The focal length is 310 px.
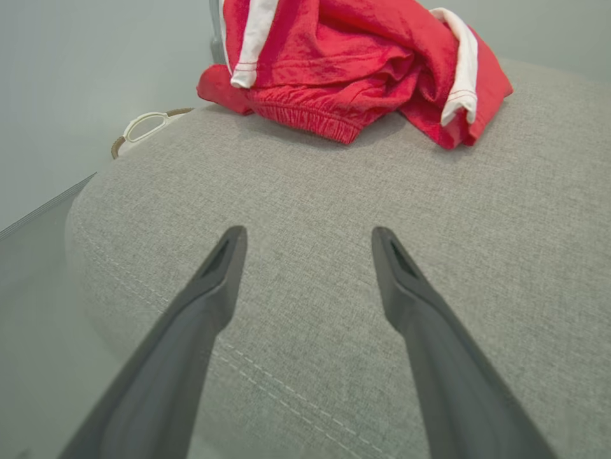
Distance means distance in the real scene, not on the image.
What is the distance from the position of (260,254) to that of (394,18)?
198 mm

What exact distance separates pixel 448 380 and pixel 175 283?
0.537 ft

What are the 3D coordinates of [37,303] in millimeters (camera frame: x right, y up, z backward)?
(-472, -130, -527)

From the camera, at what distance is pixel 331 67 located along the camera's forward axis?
21.9 cm

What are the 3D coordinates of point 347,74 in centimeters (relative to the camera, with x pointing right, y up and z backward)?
(3.1, 11.4, -22.4)

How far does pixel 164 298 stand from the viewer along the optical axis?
18.4 centimetres

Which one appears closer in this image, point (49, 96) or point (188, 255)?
point (188, 255)

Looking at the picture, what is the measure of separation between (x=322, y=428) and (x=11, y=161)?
665 millimetres

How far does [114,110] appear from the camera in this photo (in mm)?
629

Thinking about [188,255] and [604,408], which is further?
[188,255]

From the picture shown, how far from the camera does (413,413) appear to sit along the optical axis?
0.14m

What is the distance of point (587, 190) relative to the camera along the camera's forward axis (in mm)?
201

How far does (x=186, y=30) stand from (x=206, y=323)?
84.2cm

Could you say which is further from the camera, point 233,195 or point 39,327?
point 39,327

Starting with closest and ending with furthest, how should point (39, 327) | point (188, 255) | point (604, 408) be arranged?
1. point (604, 408)
2. point (188, 255)
3. point (39, 327)

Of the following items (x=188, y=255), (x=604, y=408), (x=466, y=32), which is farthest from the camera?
(x=466, y=32)

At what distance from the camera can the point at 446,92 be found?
224mm

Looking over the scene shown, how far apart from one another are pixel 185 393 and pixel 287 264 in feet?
0.40

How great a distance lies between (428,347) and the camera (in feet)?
0.23

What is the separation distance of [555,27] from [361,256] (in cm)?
68.1

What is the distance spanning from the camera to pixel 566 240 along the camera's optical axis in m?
0.18

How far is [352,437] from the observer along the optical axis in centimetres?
14.3

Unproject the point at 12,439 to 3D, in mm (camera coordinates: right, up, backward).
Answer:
(-396, -285, -394)
